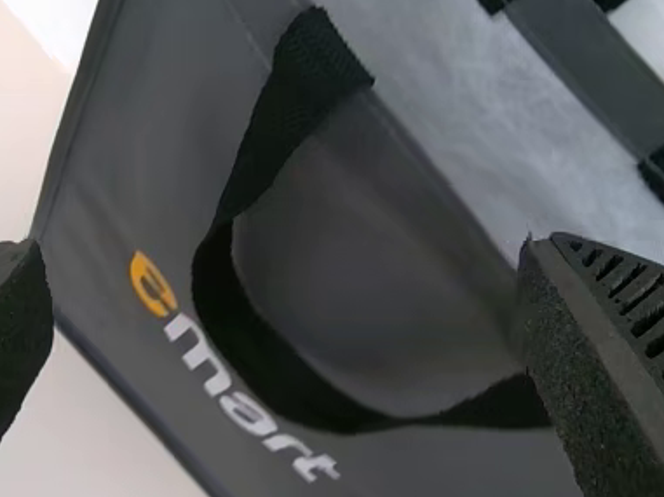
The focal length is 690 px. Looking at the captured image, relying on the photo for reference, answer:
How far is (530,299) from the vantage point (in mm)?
111

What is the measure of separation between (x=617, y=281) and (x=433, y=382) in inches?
6.14

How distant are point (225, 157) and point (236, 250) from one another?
0.042 m

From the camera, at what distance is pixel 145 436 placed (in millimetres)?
514

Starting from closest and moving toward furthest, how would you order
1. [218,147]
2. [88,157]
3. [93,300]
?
[218,147] → [88,157] → [93,300]

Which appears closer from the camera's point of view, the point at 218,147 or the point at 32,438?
the point at 218,147

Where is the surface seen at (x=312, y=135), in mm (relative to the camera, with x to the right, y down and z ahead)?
(-6, -35, 209)

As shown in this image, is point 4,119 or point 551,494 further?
point 4,119

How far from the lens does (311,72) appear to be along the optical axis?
0.192 metres

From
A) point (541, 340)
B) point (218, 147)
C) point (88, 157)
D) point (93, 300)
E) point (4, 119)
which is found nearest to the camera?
point (541, 340)

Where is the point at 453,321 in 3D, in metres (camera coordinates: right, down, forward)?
(0.039, 0.023, 0.221)

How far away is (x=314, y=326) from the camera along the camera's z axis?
27.2 cm

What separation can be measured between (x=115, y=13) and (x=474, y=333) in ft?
0.582

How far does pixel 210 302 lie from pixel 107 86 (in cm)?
10.1

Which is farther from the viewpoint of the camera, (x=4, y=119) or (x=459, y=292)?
(x=4, y=119)

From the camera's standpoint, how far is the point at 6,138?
54.7 cm

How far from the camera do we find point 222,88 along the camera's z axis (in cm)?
22.8

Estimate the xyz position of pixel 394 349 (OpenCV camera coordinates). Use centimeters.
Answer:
(2.3, 3.6, 25.2)

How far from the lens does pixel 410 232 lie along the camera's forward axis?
0.209 meters

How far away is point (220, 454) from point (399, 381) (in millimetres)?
223

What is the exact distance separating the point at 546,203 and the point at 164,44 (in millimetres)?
188

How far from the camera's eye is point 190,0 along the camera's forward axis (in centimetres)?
22.3

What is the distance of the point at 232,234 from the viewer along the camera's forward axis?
26.3 centimetres
